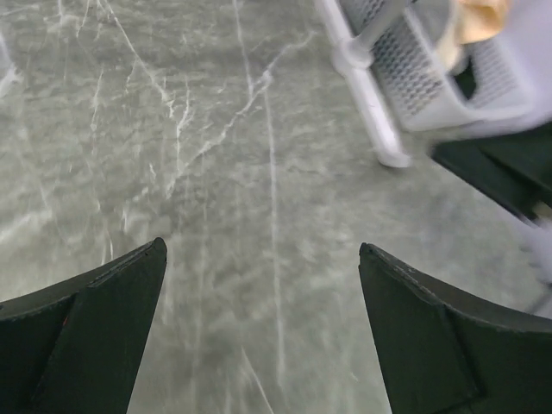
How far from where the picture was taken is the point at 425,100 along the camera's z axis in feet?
1.525

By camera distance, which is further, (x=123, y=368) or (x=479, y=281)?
(x=479, y=281)

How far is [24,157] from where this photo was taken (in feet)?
0.891

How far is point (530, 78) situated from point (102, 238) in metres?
0.686

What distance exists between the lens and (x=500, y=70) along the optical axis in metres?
0.579

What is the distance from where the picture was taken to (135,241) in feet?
0.948

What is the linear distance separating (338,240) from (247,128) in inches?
6.51

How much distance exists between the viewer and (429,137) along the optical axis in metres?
0.552

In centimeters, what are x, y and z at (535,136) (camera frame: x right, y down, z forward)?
(16.7, -4.7, 21.4)

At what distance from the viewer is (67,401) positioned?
8.1cm

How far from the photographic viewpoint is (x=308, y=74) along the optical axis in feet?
1.531

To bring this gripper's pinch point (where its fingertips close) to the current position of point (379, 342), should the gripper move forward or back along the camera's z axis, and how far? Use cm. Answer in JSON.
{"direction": "back", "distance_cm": 2.7}

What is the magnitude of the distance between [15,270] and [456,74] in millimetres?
644

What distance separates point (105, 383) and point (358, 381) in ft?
0.995

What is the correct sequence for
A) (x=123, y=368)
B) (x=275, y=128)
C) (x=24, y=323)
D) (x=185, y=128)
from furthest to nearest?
(x=275, y=128), (x=185, y=128), (x=123, y=368), (x=24, y=323)

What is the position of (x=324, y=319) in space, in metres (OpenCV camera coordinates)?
(0.051, 0.113, 0.346)

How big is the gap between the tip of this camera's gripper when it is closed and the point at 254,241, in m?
0.192

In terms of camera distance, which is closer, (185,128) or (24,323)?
(24,323)

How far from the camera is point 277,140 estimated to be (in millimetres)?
400

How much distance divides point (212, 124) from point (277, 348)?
0.779ft

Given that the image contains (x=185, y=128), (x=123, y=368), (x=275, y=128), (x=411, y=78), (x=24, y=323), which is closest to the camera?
(x=24, y=323)

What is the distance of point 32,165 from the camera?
27.2 centimetres

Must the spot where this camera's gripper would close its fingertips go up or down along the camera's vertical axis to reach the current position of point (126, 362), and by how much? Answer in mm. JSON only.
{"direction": "down", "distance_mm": 34}

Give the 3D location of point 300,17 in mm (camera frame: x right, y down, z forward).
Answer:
(39, -288, 504)

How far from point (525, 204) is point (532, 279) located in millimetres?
437

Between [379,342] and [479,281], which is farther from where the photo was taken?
[479,281]

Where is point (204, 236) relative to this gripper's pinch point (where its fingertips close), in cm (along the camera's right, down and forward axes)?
(-6.0, 0.8, 17.0)
